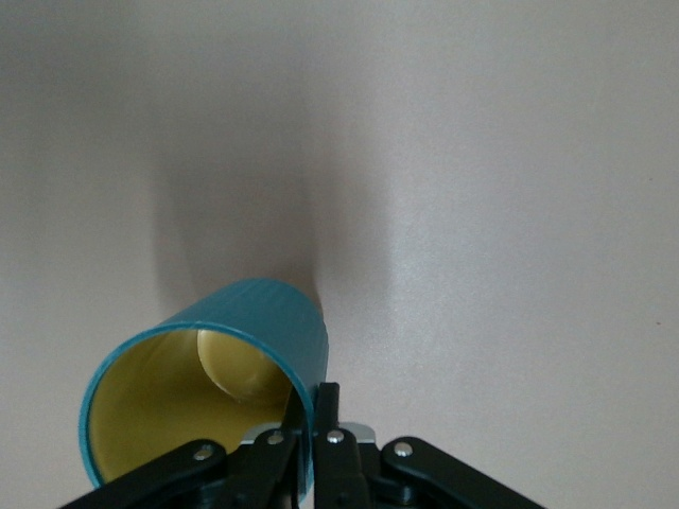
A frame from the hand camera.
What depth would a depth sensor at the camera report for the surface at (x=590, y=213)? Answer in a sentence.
In this image, the depth of the surface at (x=590, y=213) is roughly 9.1 inches.
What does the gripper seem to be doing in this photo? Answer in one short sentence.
It seems to be gripping a cup by the side of its rim.
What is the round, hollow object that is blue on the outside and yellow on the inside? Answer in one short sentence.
It is a cup.
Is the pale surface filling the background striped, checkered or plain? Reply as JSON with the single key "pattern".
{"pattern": "plain"}
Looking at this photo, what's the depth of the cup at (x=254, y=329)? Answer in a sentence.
The cup at (x=254, y=329) is at a depth of 5.4 inches.
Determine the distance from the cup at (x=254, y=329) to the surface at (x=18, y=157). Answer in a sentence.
As the crow flies, the cup at (x=254, y=329) to the surface at (x=18, y=157) is 7.6 inches.
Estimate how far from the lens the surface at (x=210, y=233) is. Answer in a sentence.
The distance between the lens and the surface at (x=210, y=233) is 9.2 inches.
